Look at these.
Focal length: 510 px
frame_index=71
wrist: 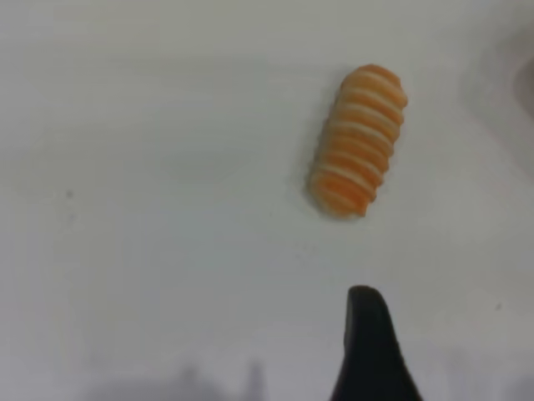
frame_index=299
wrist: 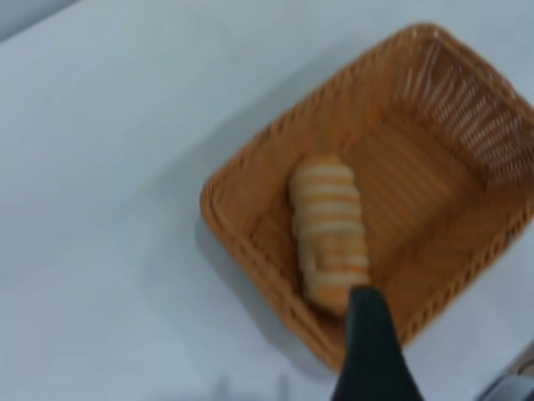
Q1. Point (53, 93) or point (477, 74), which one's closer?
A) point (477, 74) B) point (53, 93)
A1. A

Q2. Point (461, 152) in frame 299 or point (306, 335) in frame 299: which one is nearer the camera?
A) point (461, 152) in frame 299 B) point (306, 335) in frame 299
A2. B

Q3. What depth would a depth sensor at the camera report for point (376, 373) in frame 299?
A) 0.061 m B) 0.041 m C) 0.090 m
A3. C

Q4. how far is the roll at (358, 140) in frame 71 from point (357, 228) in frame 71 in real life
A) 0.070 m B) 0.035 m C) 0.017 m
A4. A

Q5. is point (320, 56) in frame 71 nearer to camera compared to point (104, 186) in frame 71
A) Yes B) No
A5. B

